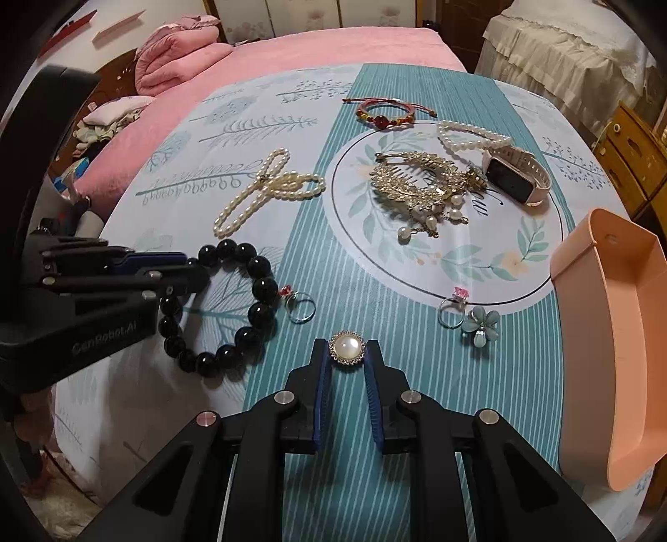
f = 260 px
What is the depth value of the flower brooch at (x=482, y=325)? Round it. Tell me briefly.
=> 0.12 metres from the camera.
I'd like the distance from the camera to the round pearl brooch at (x=347, y=348). Round it. Tell me briefly.
=> About 0.13 metres.
Depth to pixel (x=321, y=247), please. Round it. Tell me briefly.
=> Around 0.16 metres.
Not the pixel distance, the real one: how far is the round pearl brooch at (x=347, y=348) from the flower brooch at (x=482, y=325)? Round it. Tell me briefly.
=> Close to 0.07 metres.
Which would the camera see as farther away: pixel (x=326, y=446) or the gold hair comb at (x=417, y=186)? Tell me briefly.
=> Looks like the gold hair comb at (x=417, y=186).
How far does the camera sit from pixel (x=417, y=272)? Round it. Tell me briefly.
=> I'd say 0.15 metres.
Give the depth of pixel (x=469, y=191) relative to the camera. Round it. Tell me briefly.
=> About 0.17 metres from the camera.
camera to pixel (x=533, y=342) longer than camera to pixel (x=192, y=193)?
=> No.
